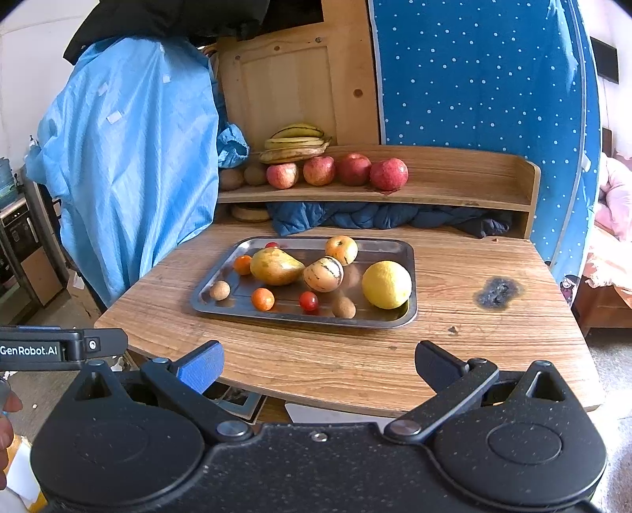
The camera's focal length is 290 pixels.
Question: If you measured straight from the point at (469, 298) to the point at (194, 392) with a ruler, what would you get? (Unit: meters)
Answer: About 0.365 m apart.

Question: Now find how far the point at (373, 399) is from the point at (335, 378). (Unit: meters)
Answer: roughly 0.045 m

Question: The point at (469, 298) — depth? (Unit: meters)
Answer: That's 0.352 m.

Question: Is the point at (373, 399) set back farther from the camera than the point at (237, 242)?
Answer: No.

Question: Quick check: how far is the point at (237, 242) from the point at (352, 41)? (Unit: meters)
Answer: I'd say 0.465 m.

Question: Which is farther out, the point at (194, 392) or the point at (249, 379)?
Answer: the point at (249, 379)

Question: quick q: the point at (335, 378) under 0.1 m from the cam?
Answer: No.

